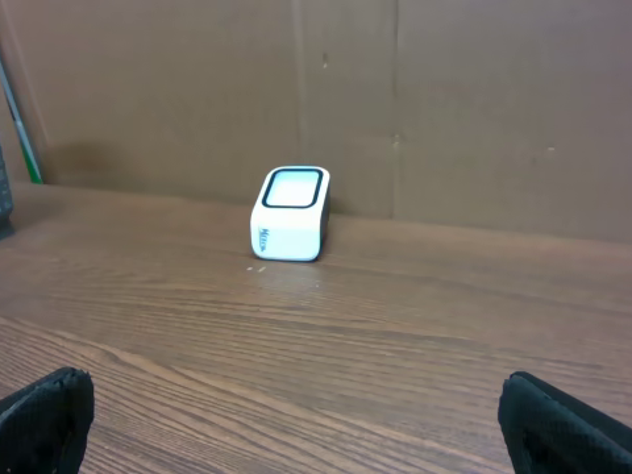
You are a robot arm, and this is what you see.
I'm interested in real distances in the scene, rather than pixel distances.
**Question:** The spot at (188, 20) from the spot at (254, 52), distance?
**Answer:** around 0.124 m

**Question:** What's the distance to the spot at (286, 32) from the camera position?
**Answer:** around 0.598 m

**Question:** From the camera, how far is the spot at (254, 52)?
**Answer:** around 0.629 m

**Question:** Estimate how far from the lens the spot at (421, 109) is.
**Answer:** around 0.572 m

**Question:** Distance of the spot at (98, 424) from the lens?
**Answer:** around 0.320 m

**Question:** Checking: how far is the spot at (562, 287) from my camera right now?
**Answer:** around 0.462 m

**Question:** Which sits closer to the camera, the spot at (253, 418) or the spot at (188, 20), in this frame?
**Answer:** the spot at (253, 418)

